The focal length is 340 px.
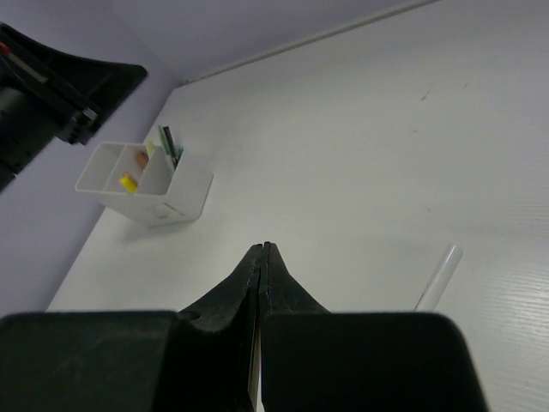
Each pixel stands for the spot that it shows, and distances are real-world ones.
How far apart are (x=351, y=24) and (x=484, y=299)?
51.0cm

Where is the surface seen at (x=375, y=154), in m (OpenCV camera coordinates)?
(0.118, -0.064, 0.403)

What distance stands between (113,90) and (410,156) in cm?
31.3

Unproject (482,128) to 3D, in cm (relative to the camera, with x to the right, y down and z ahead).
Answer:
(21.1, -8.2, 34.4)

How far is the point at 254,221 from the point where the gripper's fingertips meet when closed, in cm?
30.9

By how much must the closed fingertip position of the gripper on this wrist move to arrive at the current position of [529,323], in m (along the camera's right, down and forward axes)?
(0.189, 0.064, 0.094)

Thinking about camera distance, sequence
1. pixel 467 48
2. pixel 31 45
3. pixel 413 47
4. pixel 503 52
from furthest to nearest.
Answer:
1. pixel 413 47
2. pixel 467 48
3. pixel 503 52
4. pixel 31 45

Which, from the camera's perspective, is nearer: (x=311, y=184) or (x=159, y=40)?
(x=311, y=184)

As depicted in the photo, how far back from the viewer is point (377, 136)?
1.360 ft

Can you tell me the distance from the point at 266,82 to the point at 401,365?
65.1cm

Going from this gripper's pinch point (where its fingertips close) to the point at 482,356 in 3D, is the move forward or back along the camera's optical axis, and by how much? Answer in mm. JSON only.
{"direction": "forward", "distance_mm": 99}

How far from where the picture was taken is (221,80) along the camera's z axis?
2.445ft

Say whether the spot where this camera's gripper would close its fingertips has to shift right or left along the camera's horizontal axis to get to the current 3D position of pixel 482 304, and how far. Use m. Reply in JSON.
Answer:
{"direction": "right", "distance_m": 0.168}

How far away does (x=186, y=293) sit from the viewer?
458 millimetres

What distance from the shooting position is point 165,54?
833mm

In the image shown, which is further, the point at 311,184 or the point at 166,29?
the point at 166,29

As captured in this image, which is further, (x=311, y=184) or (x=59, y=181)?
(x=59, y=181)

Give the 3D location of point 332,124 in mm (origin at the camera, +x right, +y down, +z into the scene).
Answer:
(78, -117, 472)

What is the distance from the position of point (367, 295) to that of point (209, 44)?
671 millimetres

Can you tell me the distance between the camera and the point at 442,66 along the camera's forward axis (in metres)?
0.416

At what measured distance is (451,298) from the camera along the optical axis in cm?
28.0

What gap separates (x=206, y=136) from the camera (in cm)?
65.2

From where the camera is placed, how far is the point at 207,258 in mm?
471

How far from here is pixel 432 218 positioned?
0.324 meters

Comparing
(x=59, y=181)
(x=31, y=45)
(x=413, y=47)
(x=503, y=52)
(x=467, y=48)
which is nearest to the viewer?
(x=31, y=45)

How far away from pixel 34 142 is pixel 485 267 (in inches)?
15.12

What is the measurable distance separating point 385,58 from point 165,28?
53.0 cm
